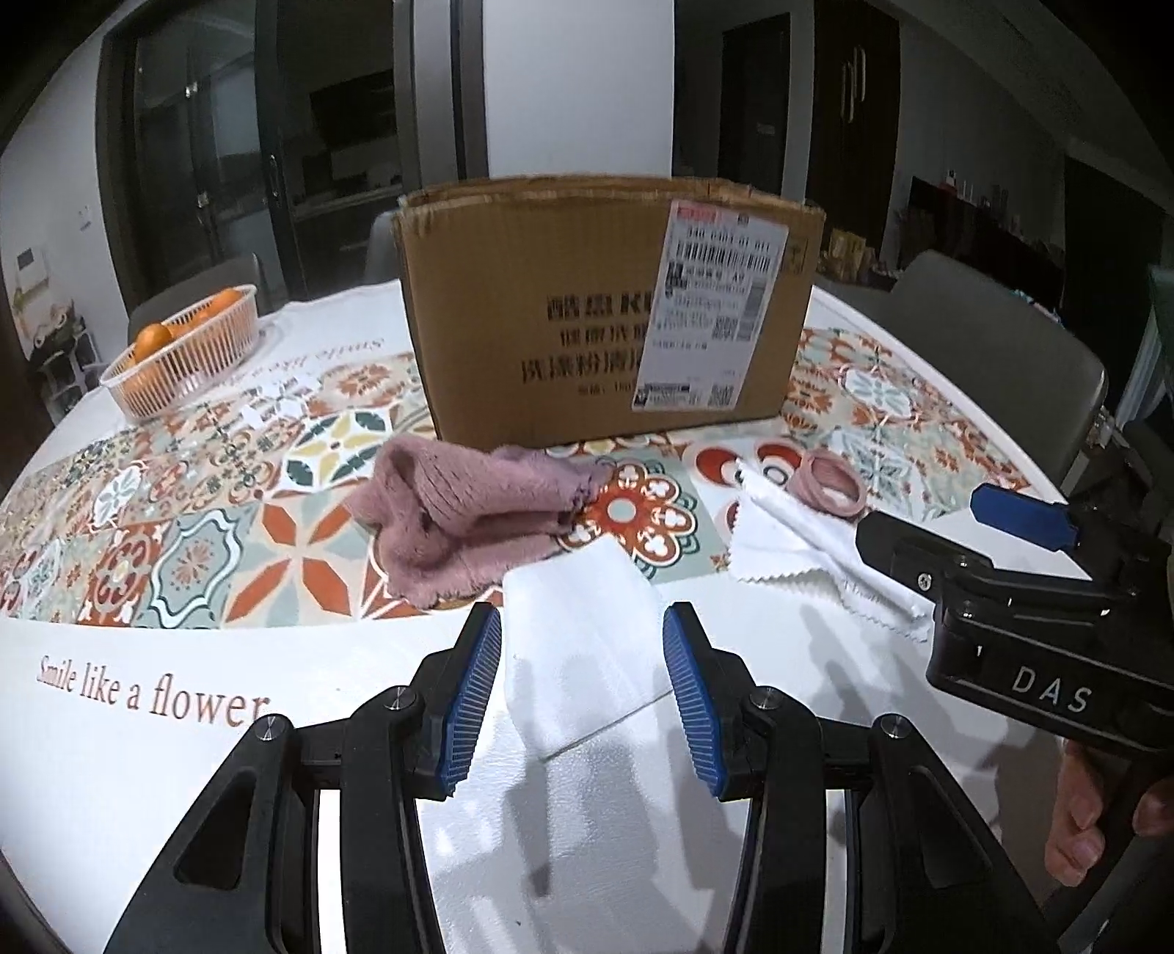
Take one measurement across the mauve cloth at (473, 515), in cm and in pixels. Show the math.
Real size: about 6.6 cm
Edges: (465, 596), (481, 452)
Apparent size = sqrt((481 - 465)^2 + (596 - 452)^2) = 145 px
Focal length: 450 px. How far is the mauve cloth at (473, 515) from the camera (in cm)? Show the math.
Distance = focal length * real size / apparent size = 450 * 6.6 / 145 = 20.5 cm
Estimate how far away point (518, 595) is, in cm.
19.7
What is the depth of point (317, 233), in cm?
246.6
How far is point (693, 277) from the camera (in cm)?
21.2
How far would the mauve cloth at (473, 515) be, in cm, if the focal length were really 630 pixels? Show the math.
Distance = focal length * real size / apparent size = 630 * 6.6 / 145 = 28.7 cm
